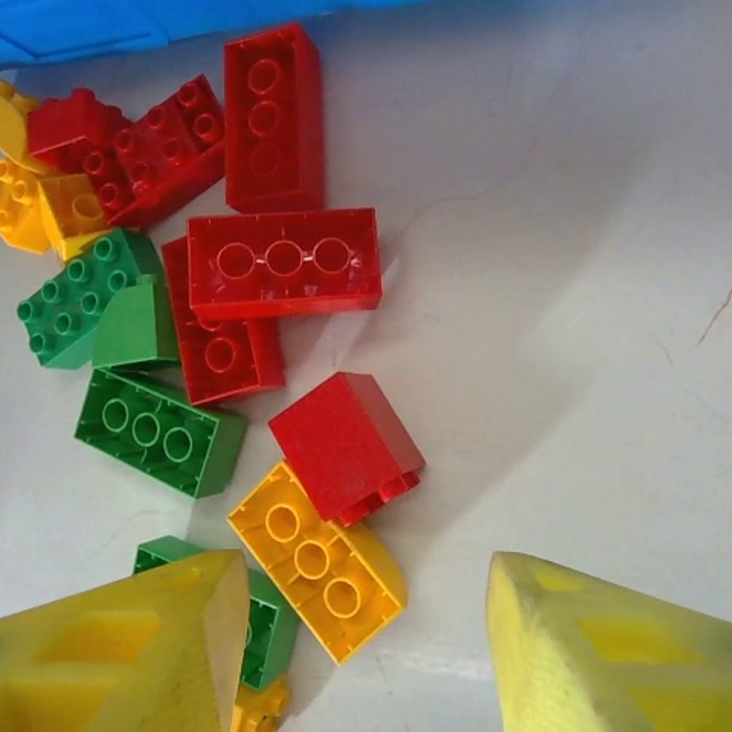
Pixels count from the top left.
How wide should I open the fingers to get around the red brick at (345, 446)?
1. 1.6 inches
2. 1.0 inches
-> 1. 1.6 inches
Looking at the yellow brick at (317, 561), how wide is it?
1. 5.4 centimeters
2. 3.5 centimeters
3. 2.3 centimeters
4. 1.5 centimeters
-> 2. 3.5 centimeters
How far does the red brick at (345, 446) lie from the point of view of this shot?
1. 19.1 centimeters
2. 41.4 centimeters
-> 1. 19.1 centimeters
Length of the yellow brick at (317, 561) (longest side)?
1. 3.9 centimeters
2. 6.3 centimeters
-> 2. 6.3 centimeters
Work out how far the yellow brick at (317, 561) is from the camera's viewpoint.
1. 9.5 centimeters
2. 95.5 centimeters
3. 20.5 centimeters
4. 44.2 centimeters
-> 3. 20.5 centimeters
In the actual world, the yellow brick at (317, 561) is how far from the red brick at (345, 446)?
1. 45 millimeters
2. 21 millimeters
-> 1. 45 millimeters
